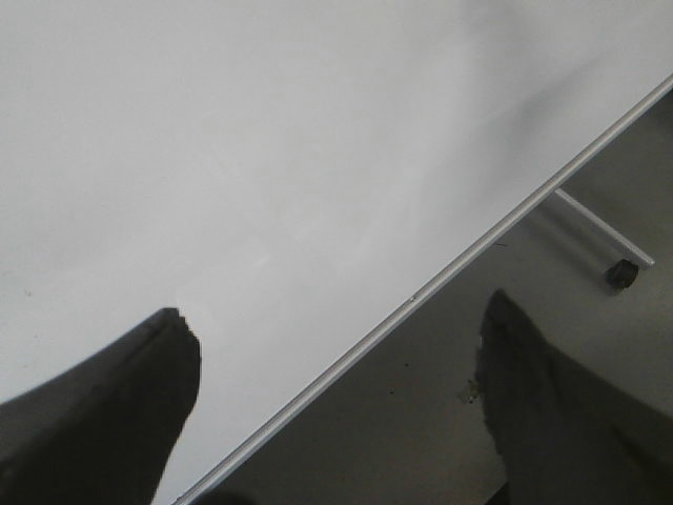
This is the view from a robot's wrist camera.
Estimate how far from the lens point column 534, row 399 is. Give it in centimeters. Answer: The camera is 8.6 centimeters from point column 534, row 399.
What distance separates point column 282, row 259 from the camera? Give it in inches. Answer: Its depth is about 15.8 inches.
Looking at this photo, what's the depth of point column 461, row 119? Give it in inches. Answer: Close to 17.9 inches.
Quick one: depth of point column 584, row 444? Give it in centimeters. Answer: Estimated at 7.2 centimeters.
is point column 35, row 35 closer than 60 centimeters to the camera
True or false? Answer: True.
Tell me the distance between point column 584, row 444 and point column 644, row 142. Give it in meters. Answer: Around 1.620 meters, point to point.
